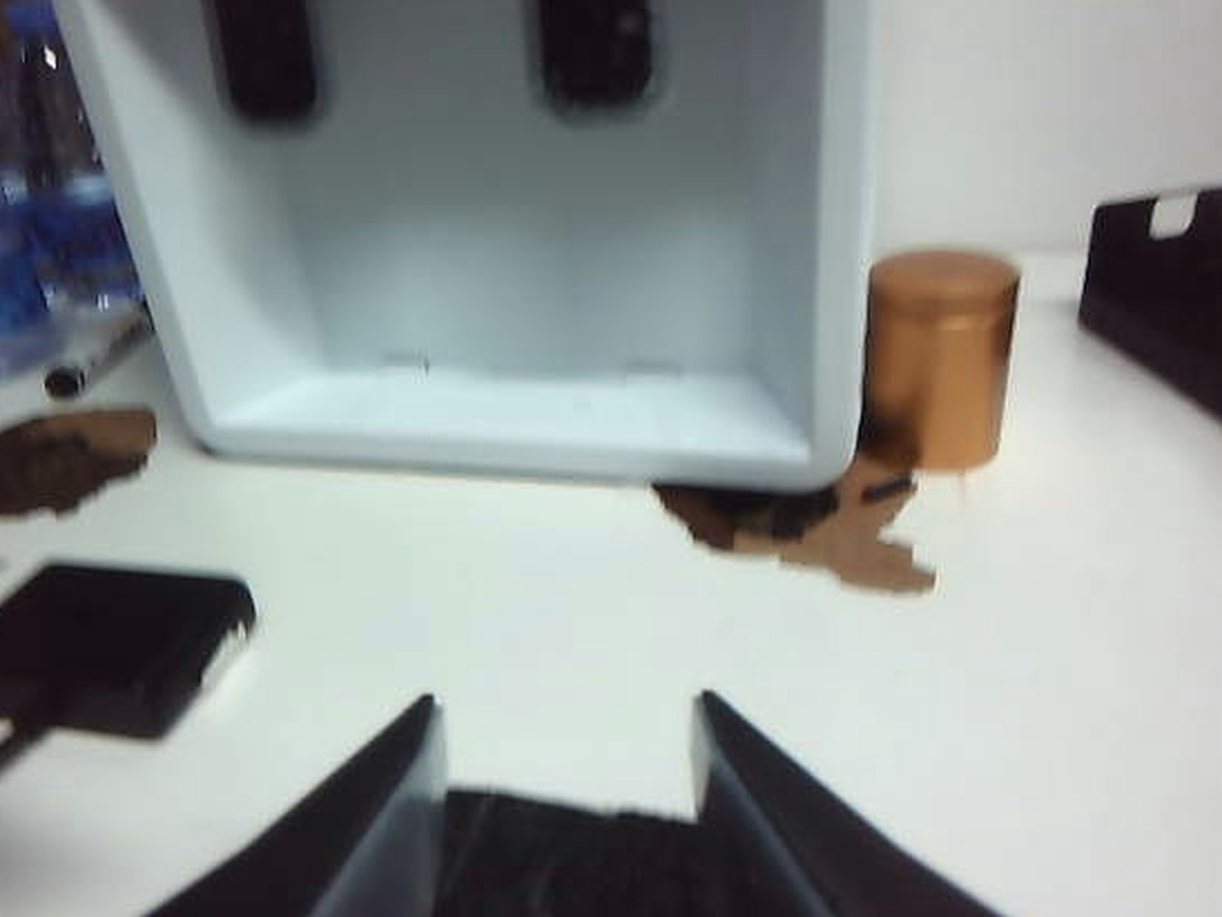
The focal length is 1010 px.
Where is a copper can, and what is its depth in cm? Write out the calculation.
Pixel: (937, 358)
Edges: (933, 472), (946, 251)
Size in pixels = sqrt((946 - 933)^2 + (472 - 251)^2) = 221 px
True size: about 7.5 cm
Distance = focal length * true size / size in pixels = 1010 * 7.5 / 221 = 34.3 cm
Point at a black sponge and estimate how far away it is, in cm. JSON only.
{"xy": [571, 891], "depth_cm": 18.2}
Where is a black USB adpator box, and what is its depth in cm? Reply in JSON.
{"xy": [90, 645], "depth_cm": 27.3}
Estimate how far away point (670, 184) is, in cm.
34.0
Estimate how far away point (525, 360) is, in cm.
39.9
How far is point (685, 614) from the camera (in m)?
0.298
